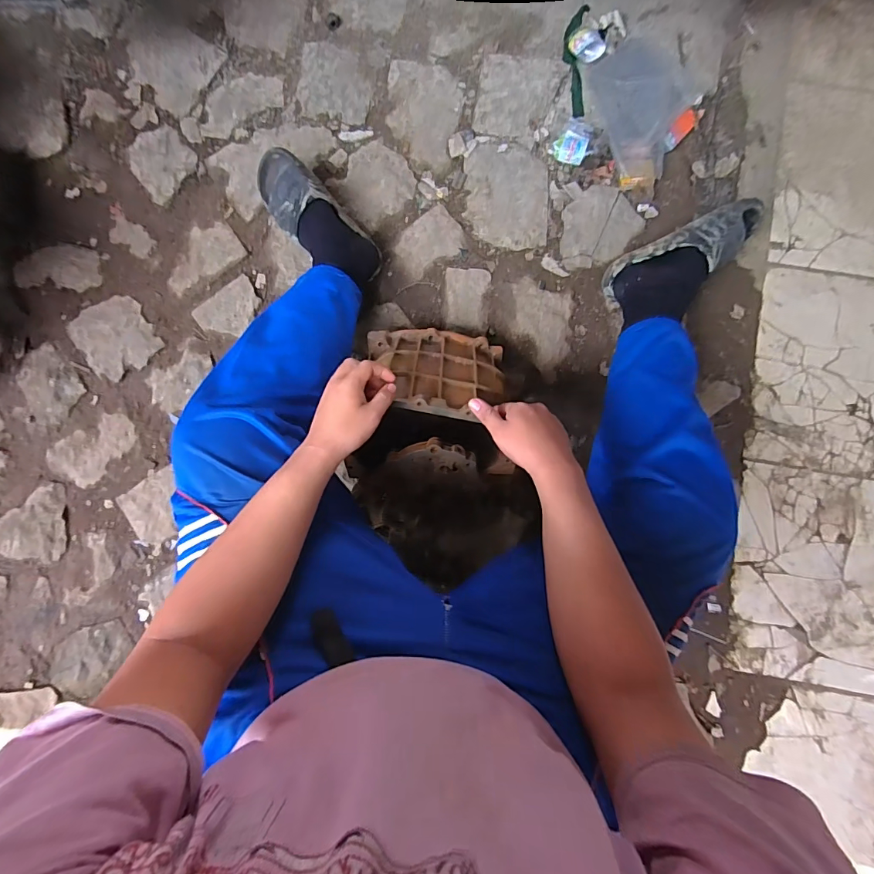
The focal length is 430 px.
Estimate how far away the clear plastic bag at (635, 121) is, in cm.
88.8
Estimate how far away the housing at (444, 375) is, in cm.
70.8
